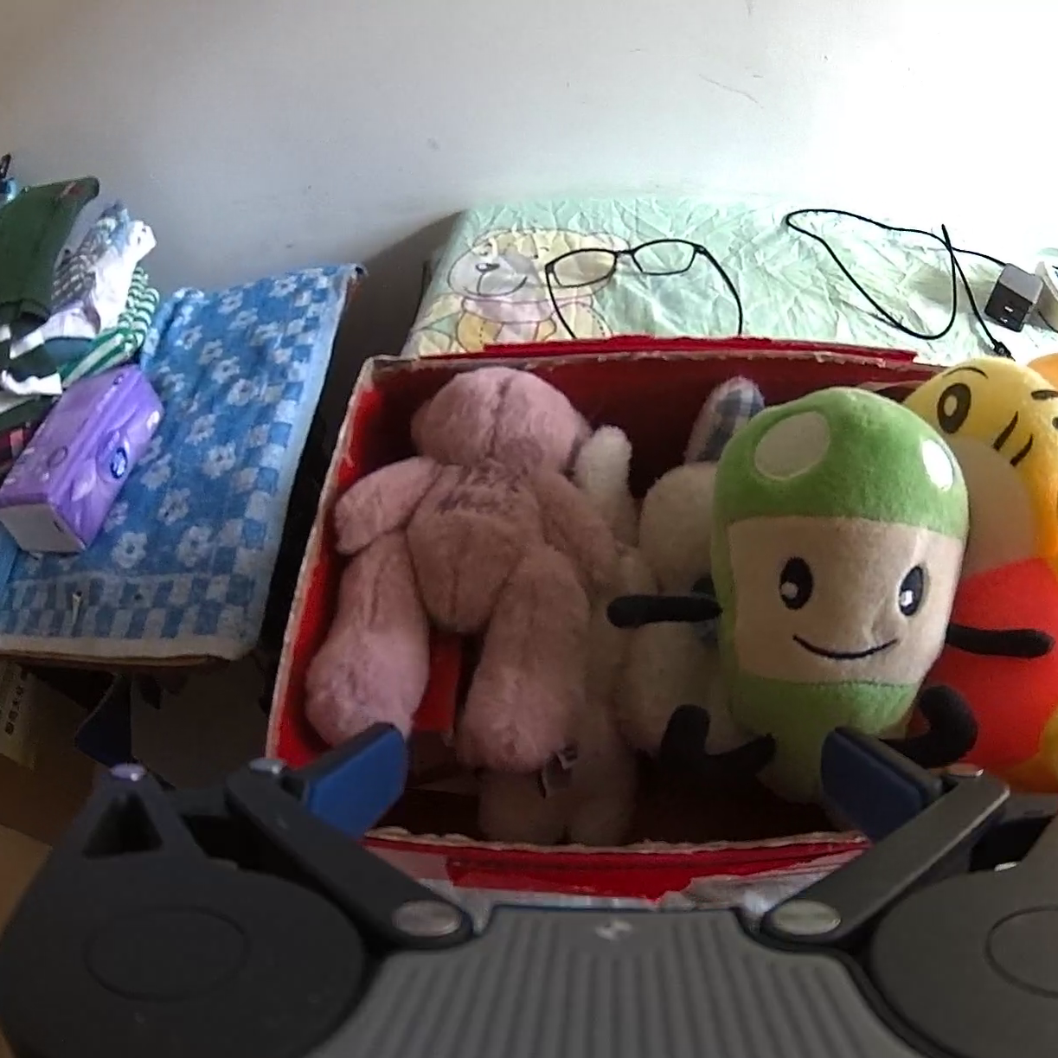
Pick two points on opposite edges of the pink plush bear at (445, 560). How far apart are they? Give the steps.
True size ≈ 9.1 cm
Edge pixels: (337, 542), (601, 586)
Size in pixels = sqrt((601 - 337)^2 + (586 - 542)^2) = 268 px
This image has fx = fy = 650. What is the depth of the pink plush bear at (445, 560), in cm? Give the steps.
Depth = focal length * true size / size in pixels = 650 * 9.1 / 268 = 22.1 cm
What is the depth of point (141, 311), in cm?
47.7
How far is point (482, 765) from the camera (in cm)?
19.4
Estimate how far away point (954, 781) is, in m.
0.09
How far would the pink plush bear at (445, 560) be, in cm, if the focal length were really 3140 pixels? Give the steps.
Depth = focal length * true size / size in pixels = 3140 * 9.1 / 268 = 106.6 cm
